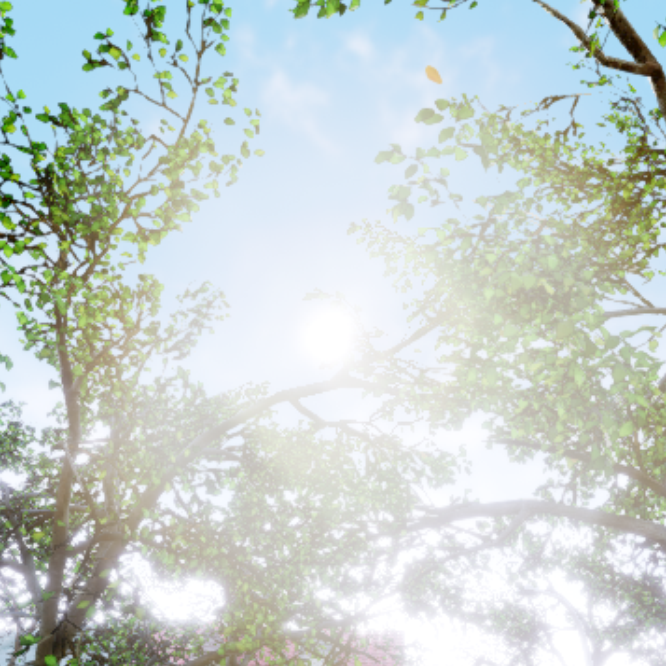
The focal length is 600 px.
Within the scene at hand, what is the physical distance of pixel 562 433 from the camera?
5494mm

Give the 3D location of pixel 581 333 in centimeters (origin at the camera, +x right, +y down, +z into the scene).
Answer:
(163, 1, 384)

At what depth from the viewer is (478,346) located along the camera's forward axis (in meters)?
5.71

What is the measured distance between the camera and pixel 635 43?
6820 millimetres

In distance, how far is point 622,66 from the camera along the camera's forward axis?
265 inches

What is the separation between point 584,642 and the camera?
14.3 metres

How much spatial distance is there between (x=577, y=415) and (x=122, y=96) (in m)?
6.10

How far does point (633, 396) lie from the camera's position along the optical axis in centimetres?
388

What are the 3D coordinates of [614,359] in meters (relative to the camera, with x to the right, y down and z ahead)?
(1.81, 0.18, 3.74)

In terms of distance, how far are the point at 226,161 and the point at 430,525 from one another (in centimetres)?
590

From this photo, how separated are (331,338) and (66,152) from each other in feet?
11.6

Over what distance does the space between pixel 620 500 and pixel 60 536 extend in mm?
8922

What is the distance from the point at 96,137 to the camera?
6.94 metres

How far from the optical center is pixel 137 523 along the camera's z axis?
10.8 metres

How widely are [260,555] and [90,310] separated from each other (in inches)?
202

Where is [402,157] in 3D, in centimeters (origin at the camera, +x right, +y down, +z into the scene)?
(50, -123, 429)

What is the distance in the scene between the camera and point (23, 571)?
11.3 meters

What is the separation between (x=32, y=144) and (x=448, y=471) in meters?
8.53
